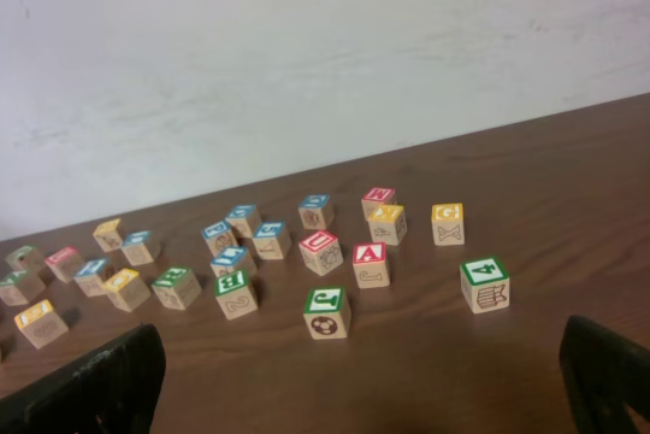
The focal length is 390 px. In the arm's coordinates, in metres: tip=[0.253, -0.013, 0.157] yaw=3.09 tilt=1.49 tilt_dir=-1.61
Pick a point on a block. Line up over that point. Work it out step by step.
Block: pixel (483, 273)
Spot straight below the gripper: below the picture
Error right in the picture ~ 0.074 m
Error up in the picture ~ 0.180 m
Picture right, in the arm's axes = (cos(yaw), sin(yaw)) = (cos(3.09), sin(3.09)) = (-0.999, 0.052)
Picture up, in the arm's axes = (-sin(yaw), cos(yaw)) = (-0.052, -0.999)
Move = error right * picture right + error up * picture up = 0.074 * (-0.999, 0.052) + 0.180 * (-0.052, -0.999) = (-0.083, -0.176) m
New position = tip + move = (0.253, -0.013) + (-0.083, -0.176) = (0.170, -0.189) m
Distance to move = sqrt((-0.083)**2 + (-0.176)**2) = 0.195 m
Lined up before moving (within 0.02 m)? 0.195 >= 0.02, so no
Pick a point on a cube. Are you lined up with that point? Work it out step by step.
Cube: pixel (234, 293)
Spot straight below the gripper: below the picture
Error right in the picture ~ -0.141 m
Error up in the picture ~ 0.208 m
Picture right, in the arm's axes = (cos(yaw), sin(yaw)) = (cos(3.09), sin(3.09)) = (-0.999, 0.052)
Picture up, in the arm's axes = (-sin(yaw), cos(yaw)) = (-0.052, -0.999)
Move = error right * picture right + error up * picture up = -0.141 * (-0.999, 0.052) + 0.208 * (-0.052, -0.999) = (0.130, -0.215) m
New position = tip + move = (0.253, -0.013) + (0.130, -0.215) = (0.383, -0.228) m
Distance to move = sqrt(0.130**2 + (-0.215)**2) = 0.251 m
Lined up (within 0.02 m)? 0.251 >= 0.02, so no
